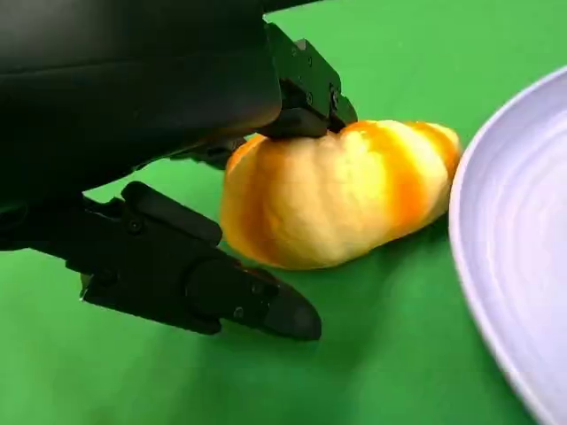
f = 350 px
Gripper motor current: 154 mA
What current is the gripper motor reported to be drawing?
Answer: 154 mA
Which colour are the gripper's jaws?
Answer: The gripper's jaws are black.
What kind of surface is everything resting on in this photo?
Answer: Everything rests on a plain, bright green surface.
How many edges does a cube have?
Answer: Twelve edges
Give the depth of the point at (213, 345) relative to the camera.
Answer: 144 millimetres
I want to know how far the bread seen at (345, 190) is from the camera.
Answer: 125 millimetres
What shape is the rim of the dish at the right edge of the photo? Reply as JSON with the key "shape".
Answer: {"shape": "round"}
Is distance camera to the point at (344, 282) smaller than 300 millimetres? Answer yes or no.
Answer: Yes
